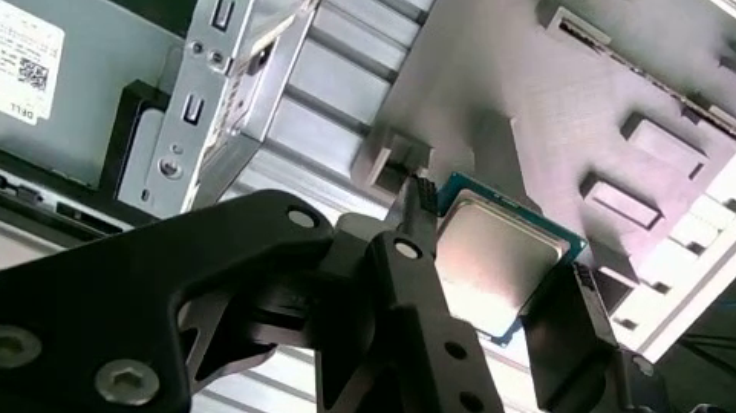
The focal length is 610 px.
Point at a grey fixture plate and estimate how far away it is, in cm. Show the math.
Position in the image: (484, 55)
Edge pixels: (424, 26), (715, 175)
Apparent span = √((715 - 424)² + (175 - 26)²) = 327 px
Real span ≈ 21.4 cm
Distance = focal length · real span / apparent span = 610 · 21.4 / 327 = 39.9 cm
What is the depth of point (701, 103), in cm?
38.1
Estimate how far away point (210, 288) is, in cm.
8.6
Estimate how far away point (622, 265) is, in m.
0.423
